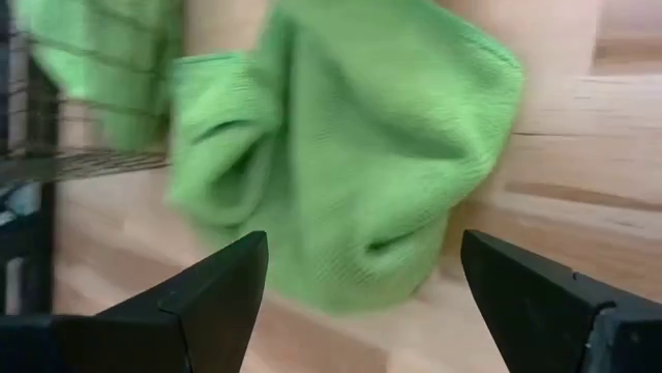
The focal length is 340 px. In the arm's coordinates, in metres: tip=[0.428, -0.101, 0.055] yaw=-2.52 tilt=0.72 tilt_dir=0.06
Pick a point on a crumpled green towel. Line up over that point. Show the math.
Crumpled green towel: pixel (341, 155)
Going straight down, the gripper lands at: (383, 242)
Error right in the picture ≈ -0.024 m
Error up in the picture ≈ 0.032 m
Picture right, in the arm's axes = (cos(yaw), sin(yaw)) = (cos(-2.52), sin(-2.52)) = (-0.813, -0.582)
Picture up, in the arm's axes = (-sin(yaw), cos(yaw)) = (0.582, -0.813)
Move = error right × picture right + error up × picture up = -0.024 × (-0.813, -0.582) + 0.032 × (0.582, -0.813) = (0.038, -0.012) m
New position = tip + move = (0.428, -0.101) + (0.038, -0.012) = (0.466, -0.113) m
Distance to move = √(0.038² + (-0.012)²) = 0.040 m
Lined up before the move (within 0.02 m)? 0.040 ≥ 0.02, so no
